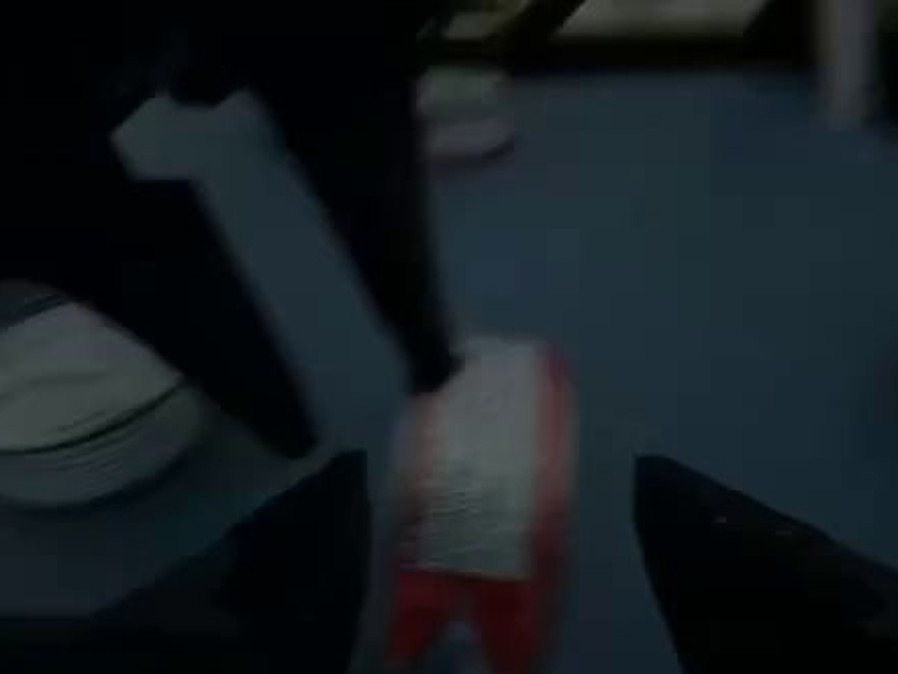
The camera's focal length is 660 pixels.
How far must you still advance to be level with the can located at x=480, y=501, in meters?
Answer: 0.012 meters along the approach axis.
